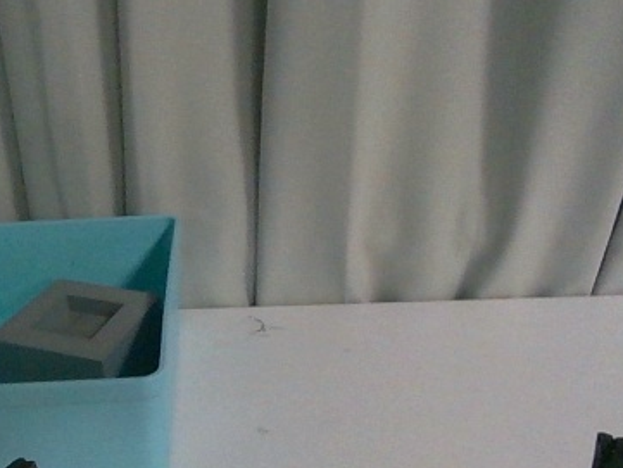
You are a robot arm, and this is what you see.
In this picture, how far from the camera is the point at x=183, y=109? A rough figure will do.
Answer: Around 54 centimetres
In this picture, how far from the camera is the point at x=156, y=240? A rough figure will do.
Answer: Around 58 centimetres
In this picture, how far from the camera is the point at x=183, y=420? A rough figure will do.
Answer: Around 49 centimetres
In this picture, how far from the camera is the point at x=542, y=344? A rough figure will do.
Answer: Around 60 centimetres
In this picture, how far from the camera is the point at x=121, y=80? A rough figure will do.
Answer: Around 53 centimetres
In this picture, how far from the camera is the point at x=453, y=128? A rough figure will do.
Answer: Around 57 centimetres
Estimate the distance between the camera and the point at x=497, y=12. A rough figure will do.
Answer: Around 54 centimetres
